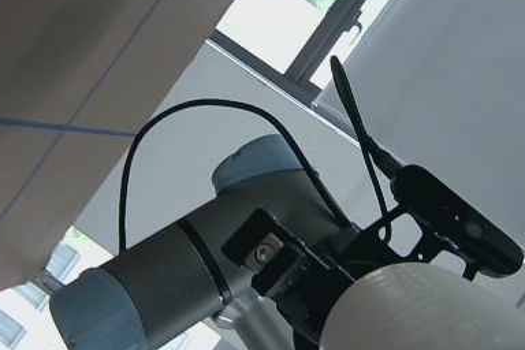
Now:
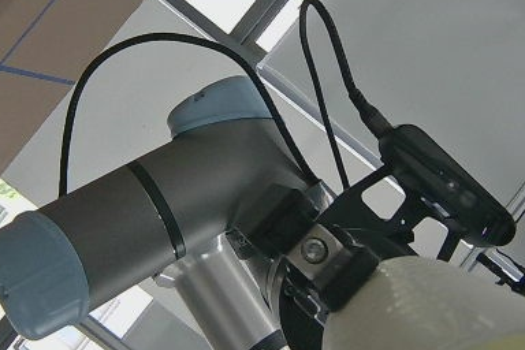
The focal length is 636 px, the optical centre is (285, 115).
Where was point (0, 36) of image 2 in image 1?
[66, 100]
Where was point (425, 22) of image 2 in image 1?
[477, 50]
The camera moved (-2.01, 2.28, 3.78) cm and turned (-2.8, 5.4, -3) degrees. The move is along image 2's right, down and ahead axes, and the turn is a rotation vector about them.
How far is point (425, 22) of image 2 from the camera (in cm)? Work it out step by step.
Same point in image 1: (477, 50)
Lens distortion: small
Without the rotation = (477, 50) rotated by (2.8, -5.4, 3) degrees = (418, 29)
Parallax in x = 418 - 425 = -7 px, too small to triangulate
Depth by eye ≈ 256.3 cm
